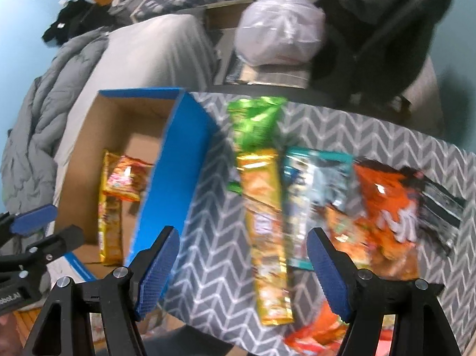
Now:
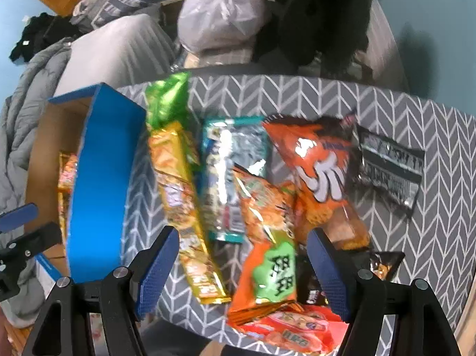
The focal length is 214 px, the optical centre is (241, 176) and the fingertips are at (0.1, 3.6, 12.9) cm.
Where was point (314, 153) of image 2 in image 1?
[397, 200]
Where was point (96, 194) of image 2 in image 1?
[164, 206]
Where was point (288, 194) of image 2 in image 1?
[366, 231]
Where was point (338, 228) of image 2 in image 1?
[402, 263]
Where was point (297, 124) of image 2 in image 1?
[383, 170]
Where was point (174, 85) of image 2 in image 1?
[268, 108]
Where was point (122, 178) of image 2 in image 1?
[187, 192]
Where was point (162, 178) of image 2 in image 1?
[252, 205]
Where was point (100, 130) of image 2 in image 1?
[176, 138]
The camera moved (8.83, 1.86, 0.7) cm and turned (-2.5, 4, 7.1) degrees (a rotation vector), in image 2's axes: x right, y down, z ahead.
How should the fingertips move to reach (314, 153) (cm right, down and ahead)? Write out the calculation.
Match in image 1: (397, 200)
Lens distortion: too large to triangulate
Depth ≈ 17.9 cm
Right of the camera ≈ 6.4 cm
Down from the camera ≈ -2.0 cm
From the fingertips = (right, down, depth) - fingertips = (6.4, -2.0, 17.9) - (0.1, 3.6, 12.9) = (6.3, -5.6, 5.0) cm
Is that point where the fingertips would close? no
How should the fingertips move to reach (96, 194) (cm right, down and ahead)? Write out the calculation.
Match in image 1: (164, 206)
Lens distortion: too large to triangulate
Depth ≈ 24.5 cm
Right of the camera ≈ -19.9 cm
Down from the camera ≈ 2.5 cm
From the fingertips = (right, down, depth) - fingertips = (-19.9, 2.5, 24.5) - (0.1, 3.6, 12.9) = (-20.0, -1.1, 11.6) cm
Is that point where the fingertips would close? no
